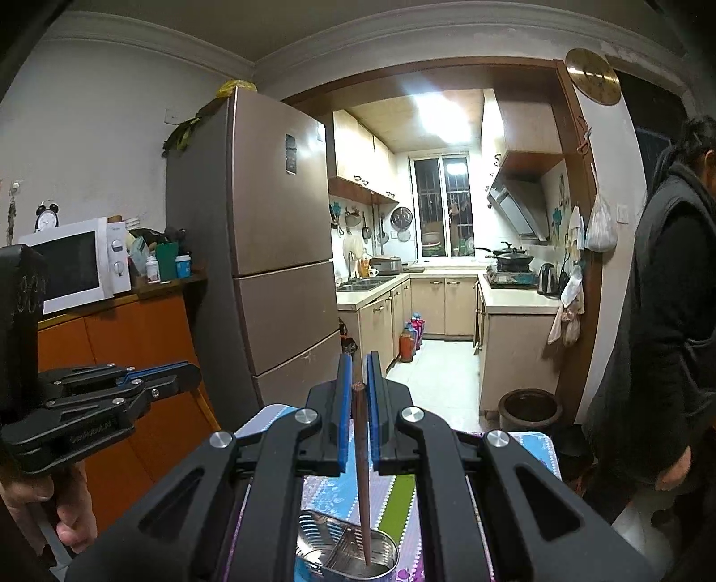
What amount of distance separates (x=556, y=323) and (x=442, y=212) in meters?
2.464

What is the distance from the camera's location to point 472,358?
2.555 metres

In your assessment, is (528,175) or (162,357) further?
(528,175)

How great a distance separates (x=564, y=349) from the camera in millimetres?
1264

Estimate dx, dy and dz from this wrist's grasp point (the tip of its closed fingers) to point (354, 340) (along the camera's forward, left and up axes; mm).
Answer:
(1689, 38, -260)

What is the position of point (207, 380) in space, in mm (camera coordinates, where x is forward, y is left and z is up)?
(1062, 689, -383)

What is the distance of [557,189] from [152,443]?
8.152ft

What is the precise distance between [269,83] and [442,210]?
8.461 feet

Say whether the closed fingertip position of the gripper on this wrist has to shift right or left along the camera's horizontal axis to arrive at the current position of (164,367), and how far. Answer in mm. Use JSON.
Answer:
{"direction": "left", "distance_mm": 130}

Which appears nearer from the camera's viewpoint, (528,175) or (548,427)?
(548,427)

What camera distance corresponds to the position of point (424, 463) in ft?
0.197

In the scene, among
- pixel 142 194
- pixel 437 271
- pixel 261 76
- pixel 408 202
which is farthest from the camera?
pixel 408 202

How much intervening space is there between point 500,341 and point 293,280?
3.894 ft

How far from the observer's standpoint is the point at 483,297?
5.713ft

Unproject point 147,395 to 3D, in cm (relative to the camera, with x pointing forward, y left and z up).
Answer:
(11.2, 11.9, -5.6)

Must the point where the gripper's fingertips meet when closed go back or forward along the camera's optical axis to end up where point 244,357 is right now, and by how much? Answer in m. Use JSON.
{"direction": "forward", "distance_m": 0.765}

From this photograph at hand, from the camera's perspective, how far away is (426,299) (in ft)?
9.962

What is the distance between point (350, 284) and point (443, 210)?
5.524 ft

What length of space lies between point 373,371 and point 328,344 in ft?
3.913

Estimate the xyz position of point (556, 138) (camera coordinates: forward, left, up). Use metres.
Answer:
(1.051, -1.109, 0.890)

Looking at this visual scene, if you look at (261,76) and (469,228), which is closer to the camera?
(261,76)

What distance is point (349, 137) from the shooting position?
1.979 m

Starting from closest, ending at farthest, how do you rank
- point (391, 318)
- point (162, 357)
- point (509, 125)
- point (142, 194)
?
point (162, 357)
point (142, 194)
point (509, 125)
point (391, 318)

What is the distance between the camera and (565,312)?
42.83 inches

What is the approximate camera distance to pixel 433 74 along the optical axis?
1.056 metres

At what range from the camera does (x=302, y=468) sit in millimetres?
64

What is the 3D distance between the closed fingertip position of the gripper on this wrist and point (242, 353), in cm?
88.6
